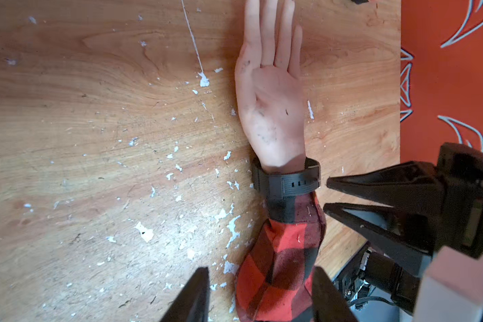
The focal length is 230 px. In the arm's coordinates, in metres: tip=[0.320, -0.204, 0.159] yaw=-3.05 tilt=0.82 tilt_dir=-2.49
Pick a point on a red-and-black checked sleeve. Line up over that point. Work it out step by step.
Red-and-black checked sleeve: pixel (273, 276)
Spot straight below the gripper: (151, 202)
Gap right in the image ≈ 0.103 m
Gap up in the image ≈ -0.083 m
Image right, in the arm's axes = (cos(yaw), sin(yaw)) = (cos(-3.05), sin(-3.05)) = (-0.996, -0.091)
Image up, in the arm's axes = (-sin(yaw), cos(yaw)) = (0.091, -0.996)
Move = gap right × image right + gap up × image up = 0.103 × (-0.996, -0.091) + (-0.083) × (0.091, -0.996) = (-0.110, 0.073) m
Goal = tip + move = (0.320, -0.204) + (-0.110, 0.073) = (0.210, -0.131) m
Length of the move = √((-0.110)² + 0.073²) = 0.132 m
Already lined up (within 0.02 m)? 0.132 ≥ 0.02, so no
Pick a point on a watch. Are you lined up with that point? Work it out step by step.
Watch: pixel (276, 186)
Spot straight below the gripper: (151, 202)
Gap right in the image ≈ 0.108 m
Gap up in the image ≈ 0.006 m
Image right, in the arm's axes = (cos(yaw), sin(yaw)) = (cos(-3.05), sin(-3.05)) = (-0.996, -0.091)
Image up, in the arm's axes = (-sin(yaw), cos(yaw)) = (0.091, -0.996)
Move = gap right × image right + gap up × image up = 0.108 × (-0.996, -0.091) + 0.006 × (0.091, -0.996) = (-0.107, -0.016) m
Goal = tip + move = (0.320, -0.204) + (-0.107, -0.016) = (0.213, -0.220) m
Length of the move = √((-0.107)² + (-0.016)²) = 0.108 m
Lined up (within 0.02 m)? 0.108 ≥ 0.02, so no
